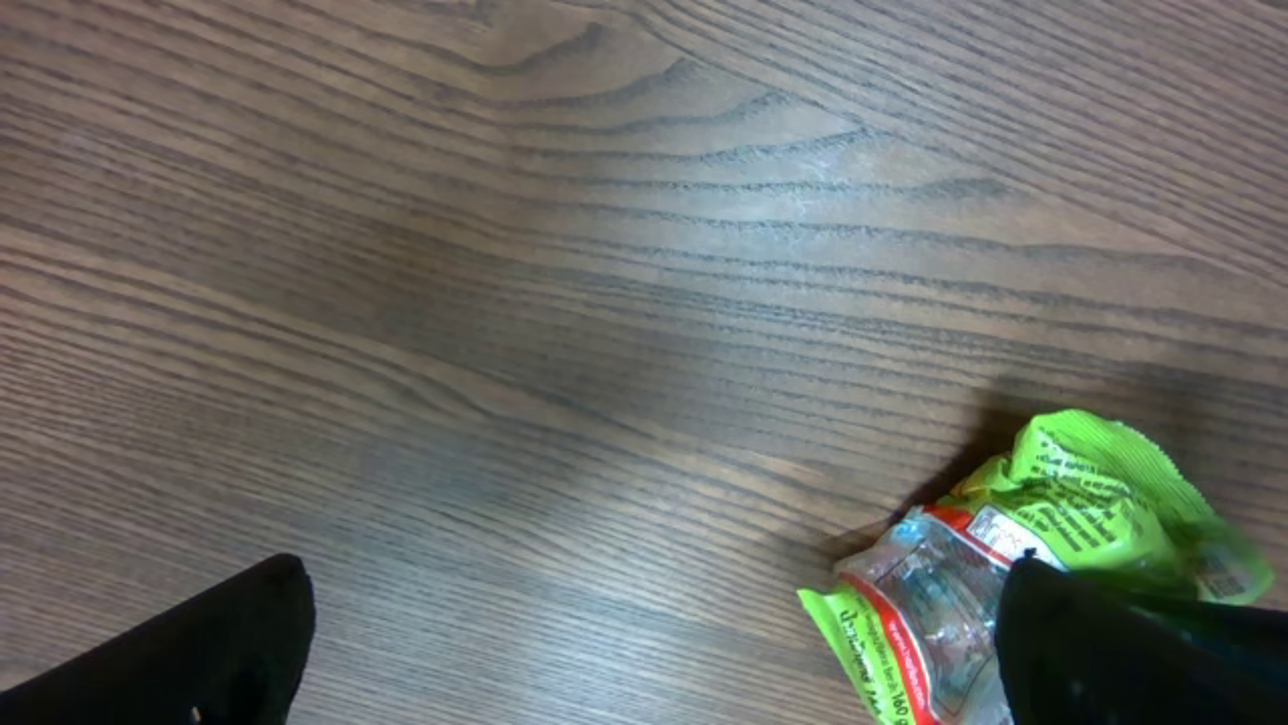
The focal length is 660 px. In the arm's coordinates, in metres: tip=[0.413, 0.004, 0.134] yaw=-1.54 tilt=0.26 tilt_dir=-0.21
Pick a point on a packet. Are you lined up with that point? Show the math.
Packet: at (1083, 500)
Going straight down, the gripper lands at: (619, 378)
Gap right in the image ~ 0.154 m
Gap up in the image ~ -0.035 m
Image right, in the arm's axes = (cos(yaw), sin(yaw)) = (cos(-1.54), sin(-1.54)) = (0.031, -1.000)
Image up, in the arm's axes = (-sin(yaw), cos(yaw)) = (1.000, 0.031)
Move = gap right * image right + gap up * image up = 0.154 * (0.031, -1.000) + (-0.035) * (1.000, 0.031) = (-0.030, -0.155) m
Target = tip + move = (0.413, 0.004) + (-0.030, -0.155) = (0.383, -0.151) m
Length of the move = sqrt((-0.030)**2 + (-0.155)**2) = 0.158 m
Lined up (within 0.02 m)? 0.158 >= 0.02, so no
